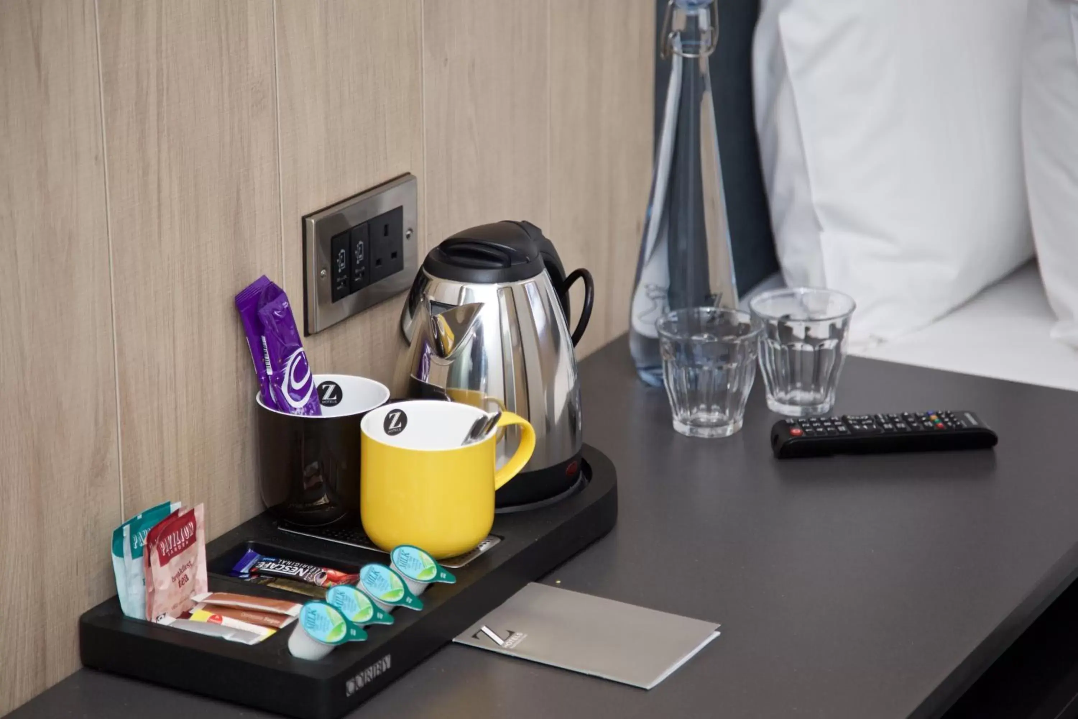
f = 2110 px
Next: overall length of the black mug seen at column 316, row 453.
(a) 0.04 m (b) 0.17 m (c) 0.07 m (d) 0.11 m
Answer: d
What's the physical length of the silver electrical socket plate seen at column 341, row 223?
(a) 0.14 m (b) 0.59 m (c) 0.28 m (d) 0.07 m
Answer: a
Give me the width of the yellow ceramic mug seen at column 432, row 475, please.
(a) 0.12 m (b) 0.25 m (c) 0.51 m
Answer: a
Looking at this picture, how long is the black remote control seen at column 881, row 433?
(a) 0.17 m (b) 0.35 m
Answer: a
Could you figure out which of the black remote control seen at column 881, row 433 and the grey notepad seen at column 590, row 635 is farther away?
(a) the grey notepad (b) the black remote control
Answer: b
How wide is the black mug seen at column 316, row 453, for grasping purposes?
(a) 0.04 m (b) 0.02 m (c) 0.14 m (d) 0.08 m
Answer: d
